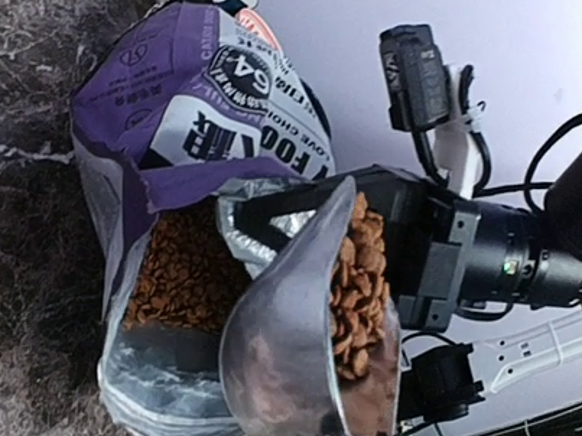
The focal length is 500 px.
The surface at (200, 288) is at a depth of 35.3 centimetres.
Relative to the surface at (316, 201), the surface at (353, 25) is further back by 50.1 centimetres.
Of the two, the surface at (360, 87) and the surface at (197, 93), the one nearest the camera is the surface at (197, 93).
